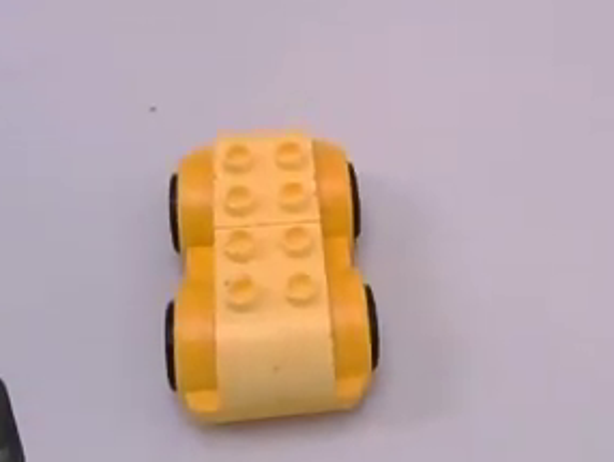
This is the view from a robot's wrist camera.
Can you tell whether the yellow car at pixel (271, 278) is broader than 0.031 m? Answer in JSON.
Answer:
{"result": true}
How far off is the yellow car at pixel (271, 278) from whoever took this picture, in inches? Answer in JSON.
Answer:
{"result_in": 9.4}
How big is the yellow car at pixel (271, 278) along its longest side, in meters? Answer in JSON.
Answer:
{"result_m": 0.087}
